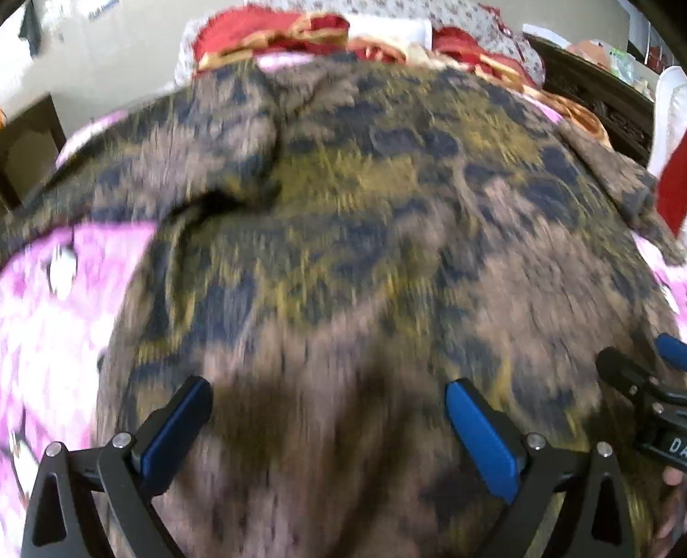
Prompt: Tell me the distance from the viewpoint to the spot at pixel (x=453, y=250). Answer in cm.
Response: 13.8 cm

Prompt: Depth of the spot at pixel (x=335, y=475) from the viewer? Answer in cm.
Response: 7.7 cm

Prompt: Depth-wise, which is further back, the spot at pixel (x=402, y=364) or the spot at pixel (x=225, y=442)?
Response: the spot at pixel (x=402, y=364)

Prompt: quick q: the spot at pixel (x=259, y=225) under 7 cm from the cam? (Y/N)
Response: N

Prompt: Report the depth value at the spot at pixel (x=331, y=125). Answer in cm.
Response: 19.4 cm

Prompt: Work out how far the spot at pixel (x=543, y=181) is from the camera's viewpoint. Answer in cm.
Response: 17.3 cm

